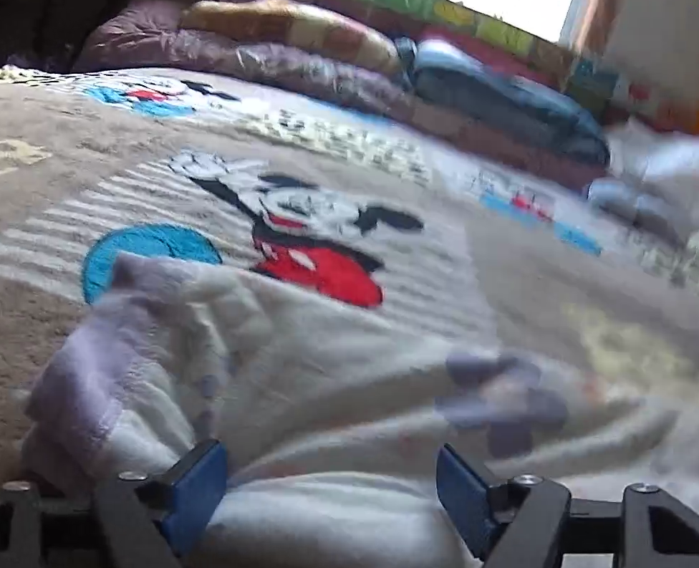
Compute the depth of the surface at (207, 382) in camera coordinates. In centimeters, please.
Approx. 15.6 centimeters
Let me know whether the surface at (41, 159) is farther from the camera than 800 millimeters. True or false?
False
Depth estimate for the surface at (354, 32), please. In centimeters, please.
Approx. 129.6 centimeters
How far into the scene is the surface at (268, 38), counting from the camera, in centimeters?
Approx. 128.2 centimeters
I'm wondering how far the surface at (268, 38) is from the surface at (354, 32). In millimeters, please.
Approx. 223 millimeters
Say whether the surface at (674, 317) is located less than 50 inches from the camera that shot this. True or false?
True
